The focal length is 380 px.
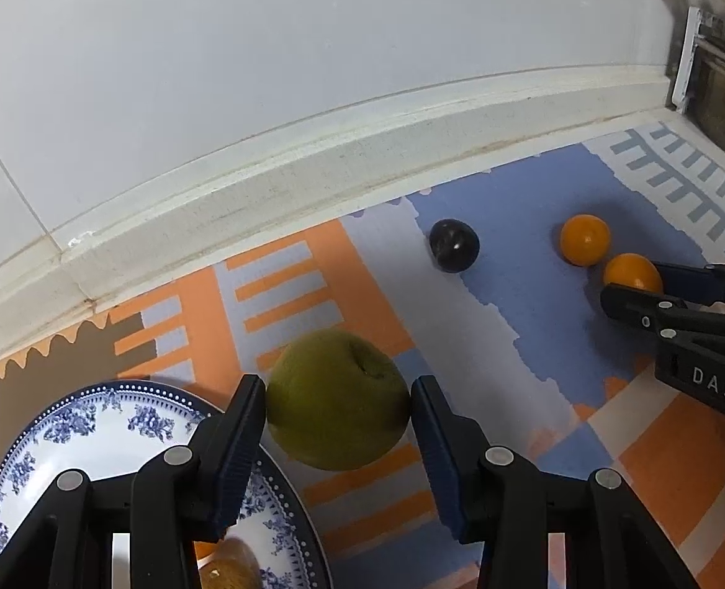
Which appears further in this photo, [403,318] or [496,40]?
[496,40]

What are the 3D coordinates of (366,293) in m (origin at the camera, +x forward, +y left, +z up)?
(0.212, -0.002, 0.001)

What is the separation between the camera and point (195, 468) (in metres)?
0.071

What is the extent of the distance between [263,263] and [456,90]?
0.641ft

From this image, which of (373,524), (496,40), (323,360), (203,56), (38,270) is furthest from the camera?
(496,40)

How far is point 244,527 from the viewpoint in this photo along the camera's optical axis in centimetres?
13.1

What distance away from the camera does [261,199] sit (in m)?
0.243

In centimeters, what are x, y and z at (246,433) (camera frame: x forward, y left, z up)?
(9.1, 3.0, -3.6)

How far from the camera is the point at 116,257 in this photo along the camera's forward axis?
22.0 centimetres

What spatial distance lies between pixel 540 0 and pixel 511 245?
220mm

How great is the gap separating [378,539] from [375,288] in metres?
0.131

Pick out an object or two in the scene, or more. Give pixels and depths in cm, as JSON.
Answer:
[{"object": "patterned mat", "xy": [529, 262], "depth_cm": 21.5}, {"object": "blue-and-white plate", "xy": [119, 424], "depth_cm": 16.2}, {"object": "green pear", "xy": [337, 400], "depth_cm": 10.4}]

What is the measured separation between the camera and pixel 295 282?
8.68 inches

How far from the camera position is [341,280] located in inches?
8.62

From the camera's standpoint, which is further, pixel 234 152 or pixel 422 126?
pixel 422 126

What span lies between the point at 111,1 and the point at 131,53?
36mm

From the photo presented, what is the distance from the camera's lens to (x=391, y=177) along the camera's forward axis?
0.891 ft

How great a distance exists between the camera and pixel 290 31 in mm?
184
